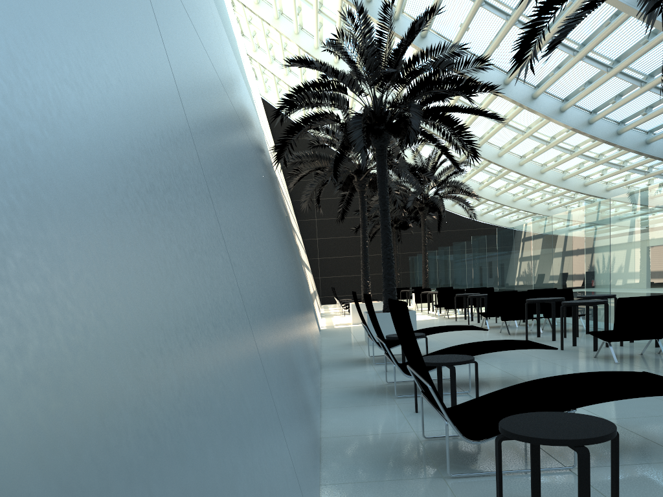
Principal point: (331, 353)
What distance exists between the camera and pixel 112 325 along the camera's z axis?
0.99 metres

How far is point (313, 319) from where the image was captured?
11.9m

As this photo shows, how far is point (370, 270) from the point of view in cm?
3634

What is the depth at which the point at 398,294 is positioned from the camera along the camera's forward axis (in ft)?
96.0

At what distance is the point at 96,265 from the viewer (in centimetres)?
99

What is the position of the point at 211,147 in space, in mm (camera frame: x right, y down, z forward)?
(-658, -1131, 3094)

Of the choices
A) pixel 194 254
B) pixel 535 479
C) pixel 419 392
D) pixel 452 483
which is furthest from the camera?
pixel 419 392

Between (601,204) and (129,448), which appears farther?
(601,204)

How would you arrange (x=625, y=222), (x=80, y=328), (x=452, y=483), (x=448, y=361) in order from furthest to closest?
(x=625, y=222) > (x=448, y=361) > (x=452, y=483) > (x=80, y=328)

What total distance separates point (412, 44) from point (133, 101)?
17.9 meters

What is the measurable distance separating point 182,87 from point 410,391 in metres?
4.54

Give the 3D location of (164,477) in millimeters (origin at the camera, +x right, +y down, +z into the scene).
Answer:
(-302, 224, 1019)

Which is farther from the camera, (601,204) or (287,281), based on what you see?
(601,204)

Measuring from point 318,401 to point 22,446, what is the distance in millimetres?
5279

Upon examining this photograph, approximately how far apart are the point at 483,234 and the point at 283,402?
35541 mm

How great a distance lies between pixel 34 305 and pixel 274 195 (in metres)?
10.3

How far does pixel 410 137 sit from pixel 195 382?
945 cm

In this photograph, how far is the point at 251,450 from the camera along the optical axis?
185 cm

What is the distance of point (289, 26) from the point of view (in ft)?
73.9

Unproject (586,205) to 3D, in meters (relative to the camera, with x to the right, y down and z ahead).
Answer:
(5.09, -2.95, 11.24)

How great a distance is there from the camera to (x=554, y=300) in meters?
10.3

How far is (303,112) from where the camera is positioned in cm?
3289

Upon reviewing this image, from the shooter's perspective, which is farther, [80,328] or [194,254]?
[194,254]
